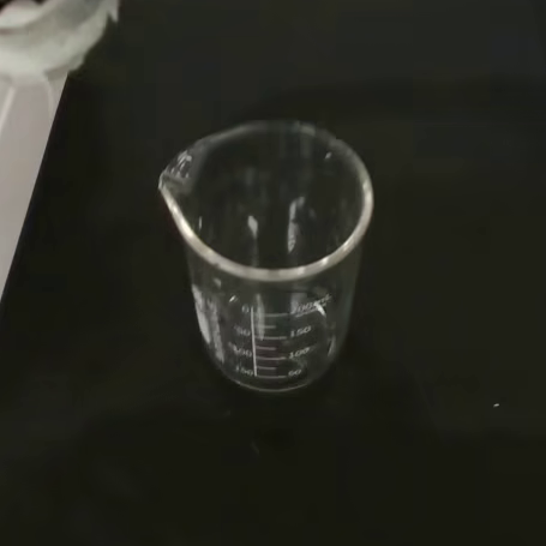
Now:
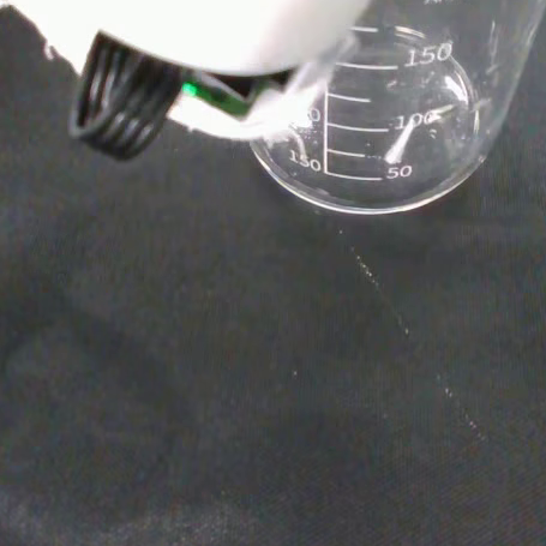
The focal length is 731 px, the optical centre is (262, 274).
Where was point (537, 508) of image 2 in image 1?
out of view
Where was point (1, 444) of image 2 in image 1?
out of view
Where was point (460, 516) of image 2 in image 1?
out of view
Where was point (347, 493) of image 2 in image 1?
out of view
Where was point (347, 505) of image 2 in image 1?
out of view
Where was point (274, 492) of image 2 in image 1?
out of view
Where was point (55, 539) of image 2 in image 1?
out of view
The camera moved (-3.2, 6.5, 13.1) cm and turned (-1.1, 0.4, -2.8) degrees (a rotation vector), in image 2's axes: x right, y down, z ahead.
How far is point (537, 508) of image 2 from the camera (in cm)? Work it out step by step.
Same point in image 1: out of view, so can't triangulate
Depth by eye ≈ 14.0 cm
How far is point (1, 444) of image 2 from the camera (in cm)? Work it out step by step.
Same point in image 1: out of view, so can't triangulate
Depth by eye ≈ 14.4 cm
